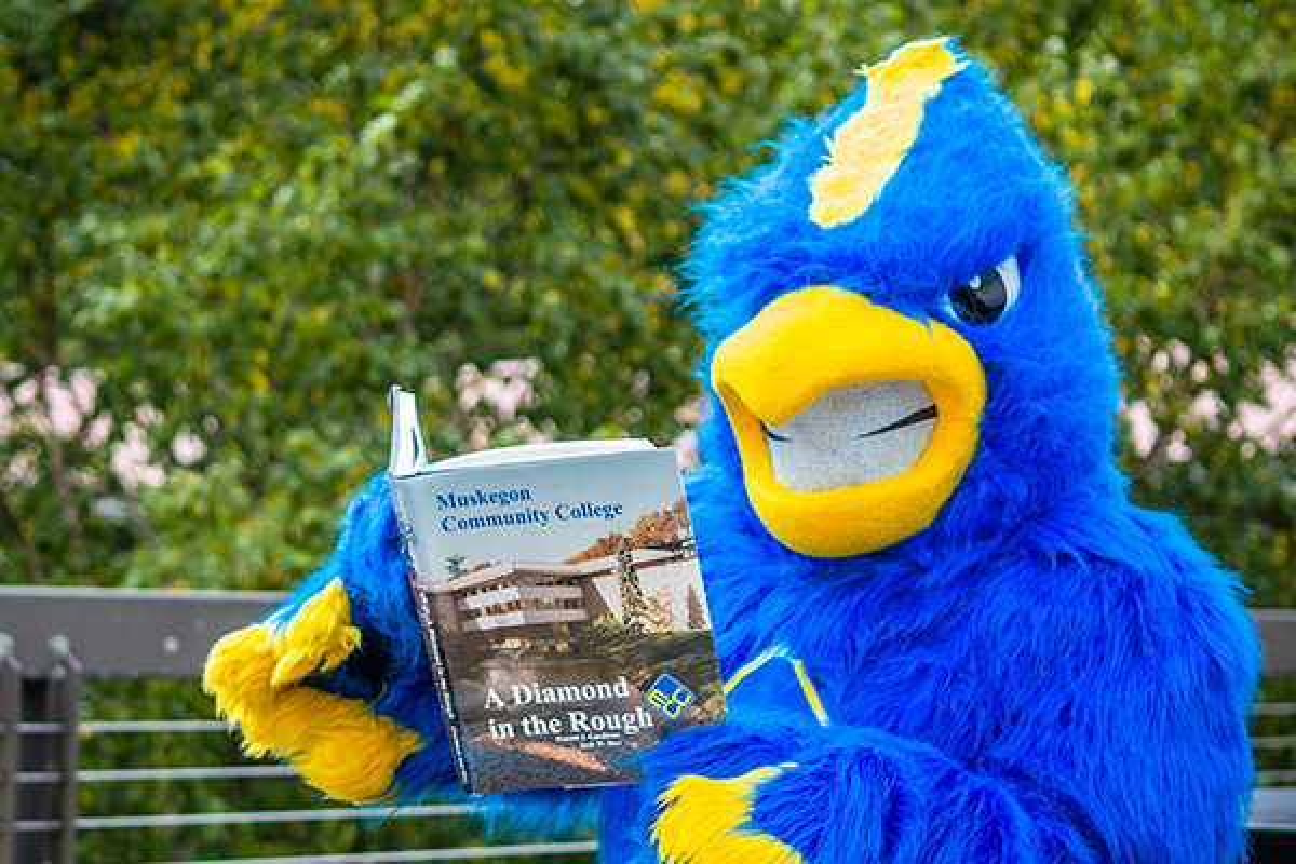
1. Verify: width of the mascot's head > 0.53 feet?
Yes
2. I'd like the real length of the book spine, please. [feet] Roughly is fine. Leave out the unit.
1
3. Before the grasp: does the hardcover book fit within a 2 feet grip aperture?
Yes
